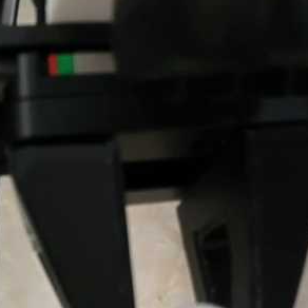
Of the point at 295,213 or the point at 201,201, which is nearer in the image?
the point at 295,213

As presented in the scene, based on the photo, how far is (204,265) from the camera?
0.149 meters

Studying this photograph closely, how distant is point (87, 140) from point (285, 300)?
0.054m

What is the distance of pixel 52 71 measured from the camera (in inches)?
4.28

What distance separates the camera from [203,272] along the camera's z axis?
0.486ft

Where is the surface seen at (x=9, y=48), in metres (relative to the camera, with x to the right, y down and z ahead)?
(-0.030, -0.022, 0.109)

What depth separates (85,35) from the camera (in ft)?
0.367

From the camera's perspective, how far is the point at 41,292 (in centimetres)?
33.6

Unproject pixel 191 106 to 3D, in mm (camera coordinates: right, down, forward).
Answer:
(8, -10, 111)

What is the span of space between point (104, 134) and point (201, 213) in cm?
4.9

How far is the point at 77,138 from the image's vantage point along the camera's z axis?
10.6cm

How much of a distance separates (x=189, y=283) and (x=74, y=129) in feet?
0.873

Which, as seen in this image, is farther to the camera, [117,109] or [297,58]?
[117,109]

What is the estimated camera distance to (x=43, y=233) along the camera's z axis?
102mm

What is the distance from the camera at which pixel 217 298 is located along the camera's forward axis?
14.2cm

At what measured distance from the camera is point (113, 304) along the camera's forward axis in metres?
0.105

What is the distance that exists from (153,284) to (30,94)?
0.264m

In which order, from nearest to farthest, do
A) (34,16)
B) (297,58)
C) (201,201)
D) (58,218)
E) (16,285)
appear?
(297,58) < (58,218) < (201,201) < (16,285) < (34,16)

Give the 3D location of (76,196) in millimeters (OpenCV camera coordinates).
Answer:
(-15, 8, 102)

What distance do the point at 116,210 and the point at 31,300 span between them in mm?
254

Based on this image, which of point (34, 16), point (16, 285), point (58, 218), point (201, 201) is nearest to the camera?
point (58, 218)
